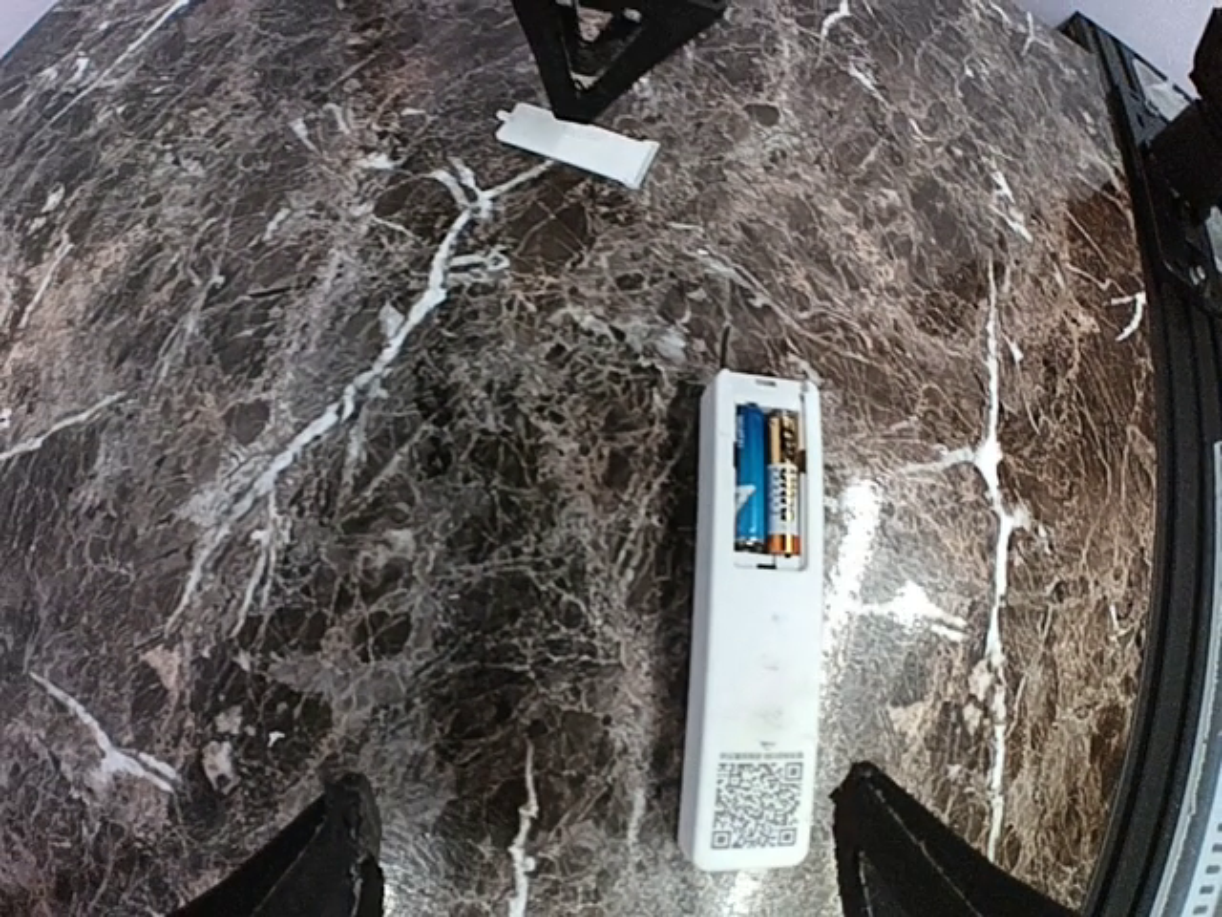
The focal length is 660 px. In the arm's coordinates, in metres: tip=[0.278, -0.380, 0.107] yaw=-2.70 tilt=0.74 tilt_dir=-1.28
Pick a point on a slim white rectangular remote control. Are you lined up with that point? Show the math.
Slim white rectangular remote control: at (757, 616)
Spot straight below the gripper: (565, 742)
Offset right in the image ≈ 0.052 m
Offset up in the image ≈ 0.035 m
Image right, in the arm's axes = (cos(yaw), sin(yaw)) = (cos(-2.70), sin(-2.70)) = (-0.904, -0.427)
Image up, in the arm's axes = (-sin(yaw), cos(yaw)) = (0.427, -0.904)
Move = offset right × image right + offset up × image up = 0.052 × (-0.904, -0.427) + 0.035 × (0.427, -0.904) = (-0.032, -0.054) m
New position = tip + move = (0.278, -0.380) + (-0.032, -0.054) = (0.246, -0.434) m
Distance to move = √((-0.032)² + (-0.054)²) = 0.063 m
Lined up (within 0.02 m)? 0.063 ≥ 0.02, so no
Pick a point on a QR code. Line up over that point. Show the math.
QR code: at (757, 803)
Spot straight below the gripper: (565, 742)
Offset right in the image ≈ 0.051 m
Offset up in the image ≈ -0.019 m
Image right, in the arm's axes = (cos(yaw), sin(yaw)) = (cos(-2.70), sin(-2.70)) = (-0.904, -0.427)
Image up, in the arm's axes = (-sin(yaw), cos(yaw)) = (0.427, -0.904)
Move = offset right × image right + offset up × image up = 0.051 × (-0.904, -0.427) + (-0.019) × (0.427, -0.904) = (-0.054, -0.005) m
New position = tip + move = (0.278, -0.380) + (-0.054, -0.005) = (0.224, -0.385) m
Distance to move = √((-0.054)² + (-0.005)²) = 0.054 m
Lined up before the move (within 0.02 m)? 0.054 ≥ 0.02, so no
